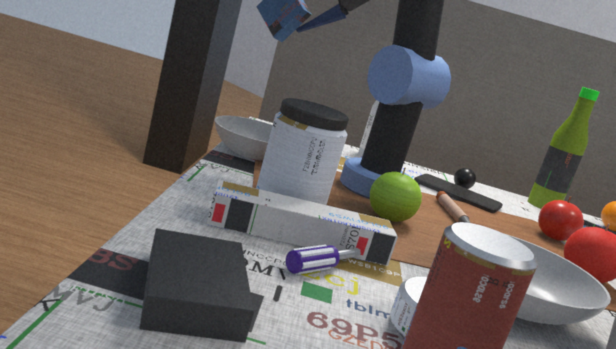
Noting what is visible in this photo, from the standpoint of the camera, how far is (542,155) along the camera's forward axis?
1.357 metres

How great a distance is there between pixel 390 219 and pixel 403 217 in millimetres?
17

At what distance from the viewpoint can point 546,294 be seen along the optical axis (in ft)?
2.161

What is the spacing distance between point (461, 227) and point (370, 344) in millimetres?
127

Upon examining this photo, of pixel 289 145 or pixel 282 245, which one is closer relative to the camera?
pixel 282 245

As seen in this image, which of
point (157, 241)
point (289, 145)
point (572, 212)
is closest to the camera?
point (157, 241)

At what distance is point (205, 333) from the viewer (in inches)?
16.46

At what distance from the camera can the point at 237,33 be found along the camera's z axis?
5.164 meters

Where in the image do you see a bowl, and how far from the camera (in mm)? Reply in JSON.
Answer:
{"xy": [246, 129], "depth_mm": 949}

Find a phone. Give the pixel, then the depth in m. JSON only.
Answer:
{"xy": [459, 193], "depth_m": 0.997}

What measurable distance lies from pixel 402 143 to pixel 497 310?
477 millimetres

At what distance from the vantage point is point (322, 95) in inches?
53.83

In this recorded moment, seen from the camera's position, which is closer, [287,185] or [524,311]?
[524,311]

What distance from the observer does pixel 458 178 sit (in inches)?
41.50

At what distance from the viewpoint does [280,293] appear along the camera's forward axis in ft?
1.684

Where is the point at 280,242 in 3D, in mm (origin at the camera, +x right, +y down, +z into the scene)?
(-29, 71, 618)

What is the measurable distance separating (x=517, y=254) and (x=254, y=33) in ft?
15.795

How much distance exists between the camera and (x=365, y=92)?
1.357 meters

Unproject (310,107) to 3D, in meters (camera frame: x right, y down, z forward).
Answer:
(0.003, -0.076, 0.673)
